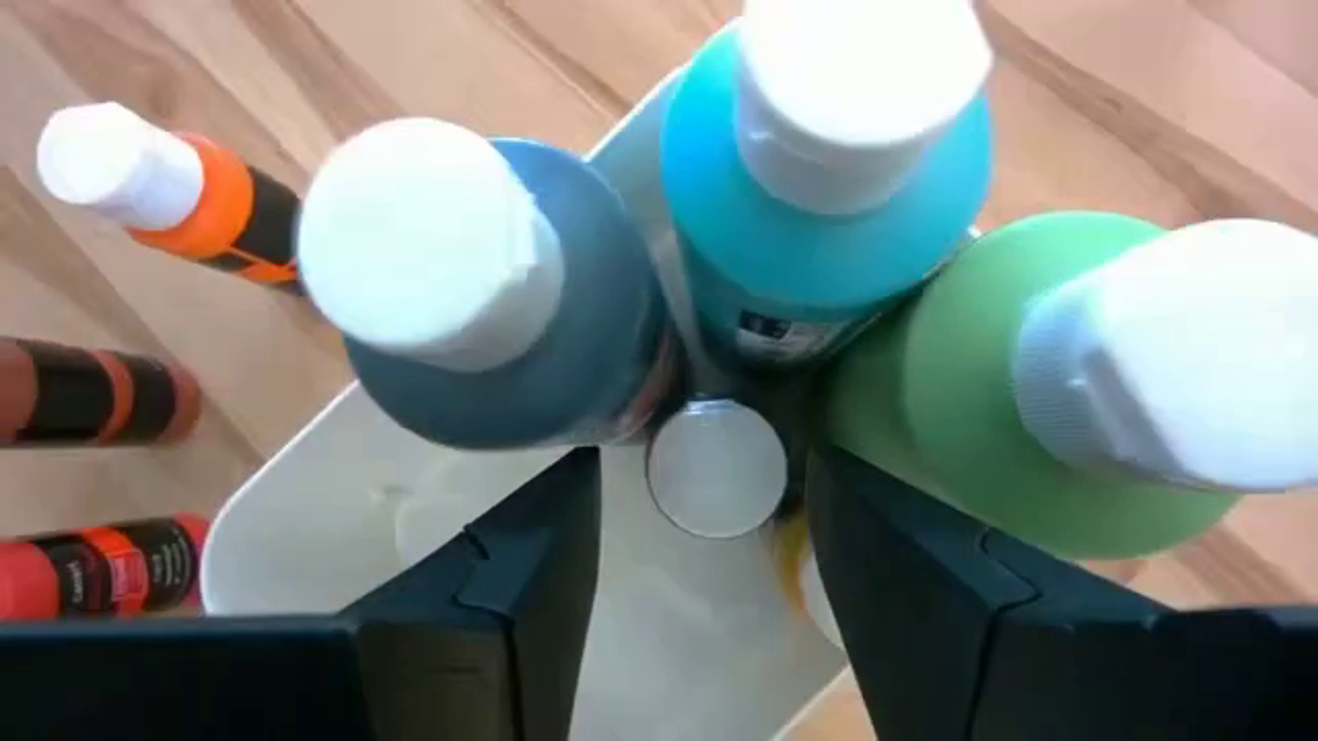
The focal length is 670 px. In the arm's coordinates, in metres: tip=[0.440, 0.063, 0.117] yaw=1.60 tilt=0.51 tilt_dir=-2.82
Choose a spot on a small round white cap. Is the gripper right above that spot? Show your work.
Small round white cap: at (1164, 367)
Where the gripper would land: (728, 473)
Error right in the image ≈ 0.046 m
Error up in the image ≈ 0.013 m
Image right, in the arm's axes = (cos(yaw), sin(yaw)) = (cos(1.60), sin(1.60)) = (-0.029, 1.000)
Image up, in the arm's axes = (-sin(yaw), cos(yaw)) = (-1.000, -0.029)
Move = error right * image right + error up * image up = 0.046 * (-0.029, 1.000) + 0.013 * (-1.000, -0.029) = (-0.014, 0.046) m
Target = tip + move = (0.440, 0.063) + (-0.014, 0.046) = (0.426, 0.109) m
Distance to move = sqrt((-0.014)^2 + 0.046^2) = 0.048 m
Lined up (within 0.02 m)? 0.048 >= 0.02, so no
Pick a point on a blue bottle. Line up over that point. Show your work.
Blue bottle: at (830, 130)
Where the gripper would land: (728, 473)
Error right in the image ≈ 0.015 m
Error up in the image ≈ 0.039 m
Image right, in the arm's axes = (cos(yaw), sin(yaw)) = (cos(1.60), sin(1.60)) = (-0.029, 1.000)
Image up, in the arm's axes = (-sin(yaw), cos(yaw)) = (-1.000, -0.029)
Move = error right * image right + error up * image up = 0.015 * (-0.029, 1.000) + 0.039 * (-1.000, -0.029) = (-0.039, 0.014) m
Target = tip + move = (0.440, 0.063) + (-0.039, 0.014) = (0.401, 0.077) m
Distance to move = sqrt((-0.039)^2 + 0.014^2) = 0.041 m
Already lined up (within 0.02 m)? 0.041 >= 0.02, so no
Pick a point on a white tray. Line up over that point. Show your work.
White tray: at (707, 667)
Where the gripper would land: (728, 473)
Error right in the image ≈ -0.013 m
Error up in the image ≈ -0.067 m
Image right, in the arm's axes = (cos(yaw), sin(yaw)) = (cos(1.60), sin(1.60)) = (-0.029, 1.000)
Image up, in the arm's axes = (-sin(yaw), cos(yaw)) = (-1.000, -0.029)
Move = error right * image right + error up * image up = -0.013 * (-0.029, 1.000) + (-0.067) * (-1.000, -0.029) = (0.067, -0.011) m
Target = tip + move = (0.440, 0.063) + (0.067, -0.011) = (0.507, 0.052) m
Distance to move = sqrt(0.067^2 + (-0.011)^2) = 0.068 m
Already lined up (within 0.02 m)? 0.068 >= 0.02, so no
